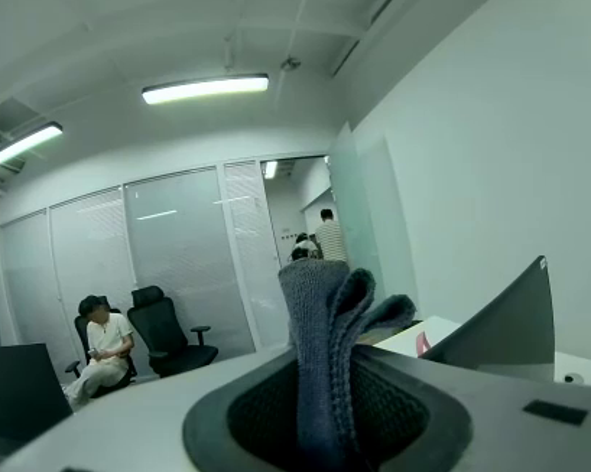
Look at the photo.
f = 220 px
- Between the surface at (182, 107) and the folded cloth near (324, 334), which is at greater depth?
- The surface at (182, 107).
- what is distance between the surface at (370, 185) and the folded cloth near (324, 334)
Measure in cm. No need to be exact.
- 255 cm.
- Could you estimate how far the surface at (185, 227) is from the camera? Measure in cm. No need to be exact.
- 235 cm.
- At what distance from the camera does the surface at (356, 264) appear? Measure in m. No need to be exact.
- 2.41 m.
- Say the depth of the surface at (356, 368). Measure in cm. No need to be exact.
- 8 cm.
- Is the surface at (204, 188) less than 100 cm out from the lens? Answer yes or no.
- No.
